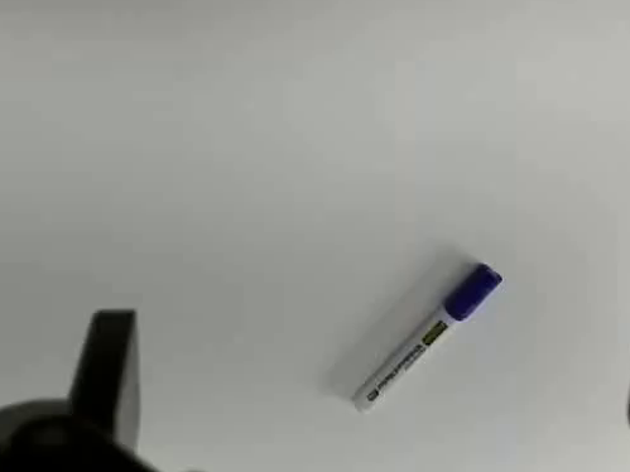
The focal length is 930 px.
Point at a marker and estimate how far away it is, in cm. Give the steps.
Position in the image: (469, 293)
Edge pixels: (359, 409), (492, 270)
Size in pixels = sqrt((492 - 359)^2 + (409 - 270)^2) = 192 px
Actual size: about 13.1 cm
Depth = focal length * actual size / size in pixels = 930 * 13.1 / 192 = 63.5 cm
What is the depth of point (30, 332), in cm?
57.9
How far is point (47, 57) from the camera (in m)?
0.488
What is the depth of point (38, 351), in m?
0.587
